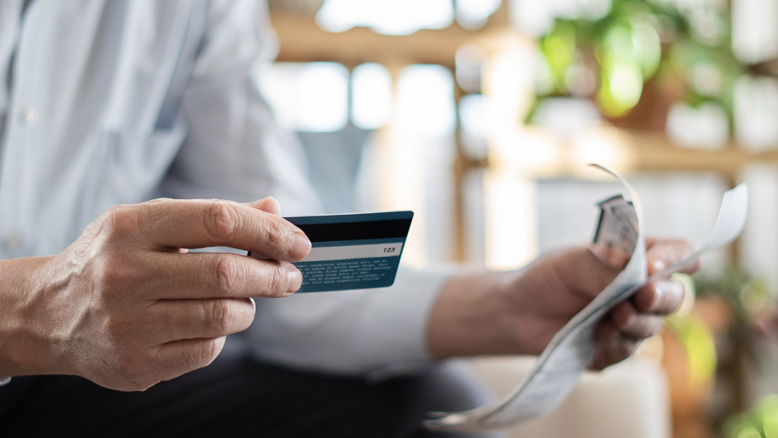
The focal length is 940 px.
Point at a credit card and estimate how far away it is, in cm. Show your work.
Location: (351, 249)
Edges: (248, 254), (405, 236)
Size in the image = sqrt((405 - 248)**2 + (254 - 236)**2) = 158 px
Actual size ~ 7.9 cm
Depth = focal length * actual size / size in the image = 940 * 7.9 / 158 = 47.0 cm
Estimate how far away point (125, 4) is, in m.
0.751
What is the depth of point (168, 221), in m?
0.419
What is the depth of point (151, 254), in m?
0.420
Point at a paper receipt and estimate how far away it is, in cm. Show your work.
Location: (585, 321)
Edges: (480, 429), (739, 185)
Size in the image = sqrt((739 - 480)**2 + (429 - 185)**2) = 356 px
Actual size ~ 21.7 cm
Depth = focal length * actual size / size in the image = 940 * 21.7 / 356 = 57.3 cm
